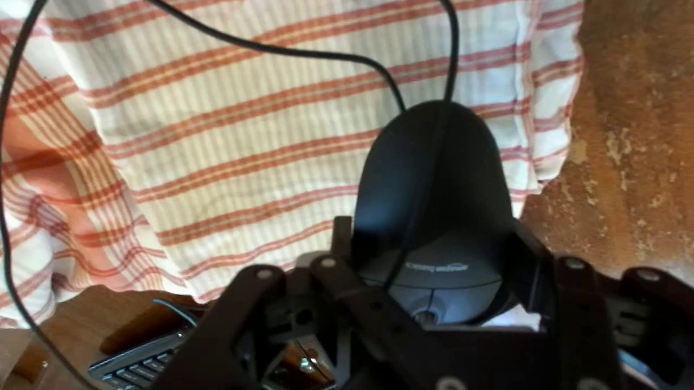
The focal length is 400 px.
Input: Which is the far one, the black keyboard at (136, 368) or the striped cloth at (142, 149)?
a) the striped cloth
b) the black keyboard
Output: b
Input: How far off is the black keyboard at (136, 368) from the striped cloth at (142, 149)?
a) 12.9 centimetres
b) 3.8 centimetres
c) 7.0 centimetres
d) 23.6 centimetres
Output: d
